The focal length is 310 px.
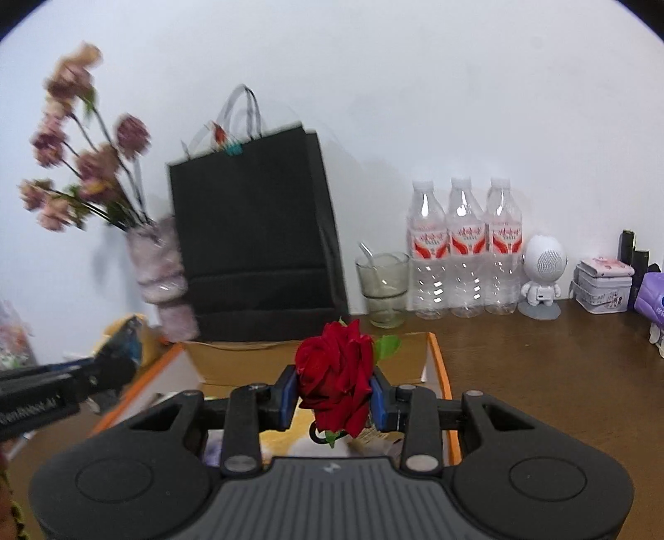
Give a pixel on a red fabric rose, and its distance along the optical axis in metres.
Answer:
(336,374), 0.121 metres

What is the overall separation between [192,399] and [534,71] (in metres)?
0.63

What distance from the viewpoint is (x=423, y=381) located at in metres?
0.36

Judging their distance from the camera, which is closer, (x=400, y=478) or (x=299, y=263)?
(x=400, y=478)

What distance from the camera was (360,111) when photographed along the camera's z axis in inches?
17.38

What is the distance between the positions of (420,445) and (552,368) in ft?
1.25

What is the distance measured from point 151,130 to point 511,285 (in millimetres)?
773

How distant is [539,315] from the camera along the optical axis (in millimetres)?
441

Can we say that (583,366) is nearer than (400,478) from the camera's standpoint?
No

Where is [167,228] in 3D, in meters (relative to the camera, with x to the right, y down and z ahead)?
(-0.299, -0.128, 0.491)

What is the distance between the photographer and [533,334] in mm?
404

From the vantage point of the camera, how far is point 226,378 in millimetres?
407

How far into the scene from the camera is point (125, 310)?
728 millimetres

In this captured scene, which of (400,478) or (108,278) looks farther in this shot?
(108,278)

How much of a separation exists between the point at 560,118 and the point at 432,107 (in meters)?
0.24

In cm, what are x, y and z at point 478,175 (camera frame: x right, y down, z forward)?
(24.1, -20.6, 44.5)

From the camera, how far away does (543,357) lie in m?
0.35

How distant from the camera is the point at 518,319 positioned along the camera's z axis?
45.3 centimetres
